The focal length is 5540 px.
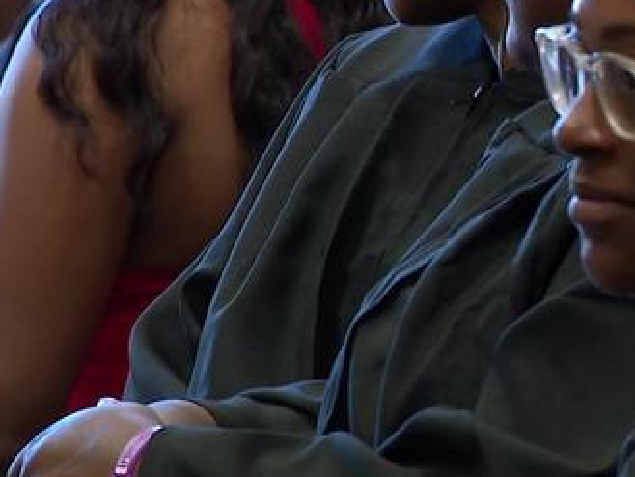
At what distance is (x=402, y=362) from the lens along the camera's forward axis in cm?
465

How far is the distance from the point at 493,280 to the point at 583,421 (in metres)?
0.32

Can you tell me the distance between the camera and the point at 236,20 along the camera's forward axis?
5.87 meters

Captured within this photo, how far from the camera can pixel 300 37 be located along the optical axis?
19.4ft

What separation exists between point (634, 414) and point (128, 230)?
5.00 feet

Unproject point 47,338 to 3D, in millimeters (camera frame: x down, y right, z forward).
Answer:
(102, -274, 5626)

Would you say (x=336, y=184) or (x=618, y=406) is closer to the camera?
(x=618, y=406)

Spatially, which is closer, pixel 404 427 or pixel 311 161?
pixel 404 427

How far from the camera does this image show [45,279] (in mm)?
5598

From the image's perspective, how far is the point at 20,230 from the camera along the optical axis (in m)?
5.59

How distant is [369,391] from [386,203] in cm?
60

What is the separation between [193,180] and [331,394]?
1022mm

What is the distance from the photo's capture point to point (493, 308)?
4.60 metres

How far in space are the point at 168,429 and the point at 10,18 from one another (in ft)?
19.3

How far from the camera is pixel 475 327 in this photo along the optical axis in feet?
15.1

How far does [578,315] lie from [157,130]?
4.54 ft

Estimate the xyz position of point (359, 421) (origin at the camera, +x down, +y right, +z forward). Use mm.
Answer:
(156, 36, 4720)

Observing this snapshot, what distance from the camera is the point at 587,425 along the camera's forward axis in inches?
171

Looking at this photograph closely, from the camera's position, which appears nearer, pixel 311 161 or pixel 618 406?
pixel 618 406

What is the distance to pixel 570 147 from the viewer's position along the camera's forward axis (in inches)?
149

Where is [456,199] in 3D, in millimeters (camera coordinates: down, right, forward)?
(-34, 123, 4909)
